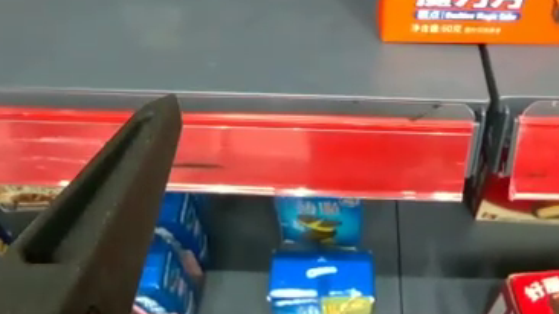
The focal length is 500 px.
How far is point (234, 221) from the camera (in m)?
0.64
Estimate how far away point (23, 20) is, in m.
0.27
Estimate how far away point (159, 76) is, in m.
0.24
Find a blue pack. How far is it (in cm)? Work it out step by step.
Position in the image: (323, 282)
Opposite edges: (269, 296), (373, 296)
Size in the image = 373 - 269 = 104 px
Physical size ≈ 9.8 cm
Distance from the camera = focal length · physical size / size in the image = 500 · 9.8 / 104 = 47.1 cm
